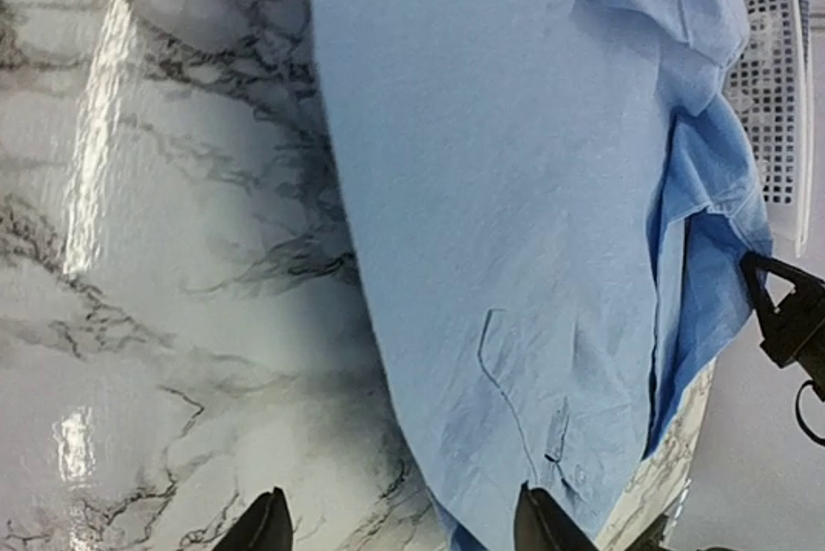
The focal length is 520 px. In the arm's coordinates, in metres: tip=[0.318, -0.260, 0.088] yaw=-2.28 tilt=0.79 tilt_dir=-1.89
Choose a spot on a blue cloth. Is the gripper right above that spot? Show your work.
Blue cloth: at (528, 309)
Going straight down, the gripper lands at: (228, 393)
Error right in the picture ≈ 0.140 m
Error up in the picture ≈ 0.000 m
Picture right, in the arm's axes = (cos(yaw), sin(yaw)) = (cos(-2.28), sin(-2.28)) = (-0.651, -0.759)
Picture up, in the arm's axes = (-sin(yaw), cos(yaw)) = (0.759, -0.651)
Move = error right × picture right + error up × picture up = 0.140 × (-0.651, -0.759) + 0.000 × (0.759, -0.651) = (-0.091, -0.106) m
Target = tip + move = (0.318, -0.260) + (-0.091, -0.106) = (0.227, -0.366) m
Length of the move = √((-0.091)² + (-0.106)²) = 0.140 m
Lined up (within 0.02 m)? 0.140 ≥ 0.02, so no
